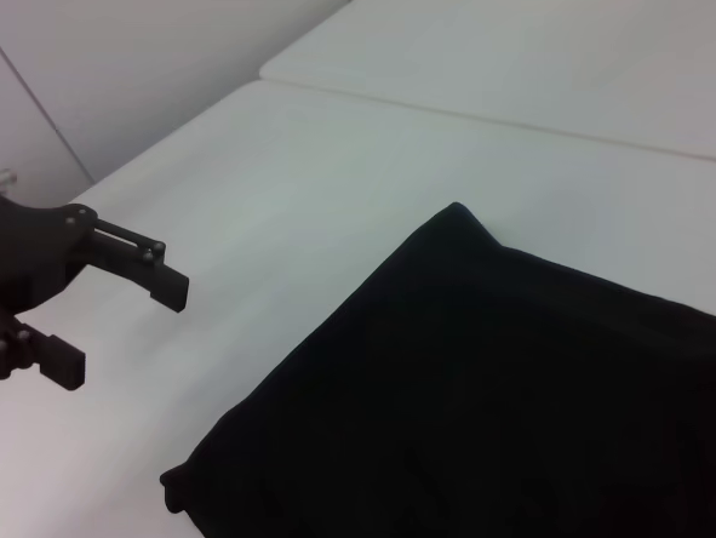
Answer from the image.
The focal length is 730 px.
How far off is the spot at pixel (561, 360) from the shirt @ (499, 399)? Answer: 0.04m
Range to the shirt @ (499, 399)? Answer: 0.37m
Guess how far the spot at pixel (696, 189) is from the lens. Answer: 0.44m
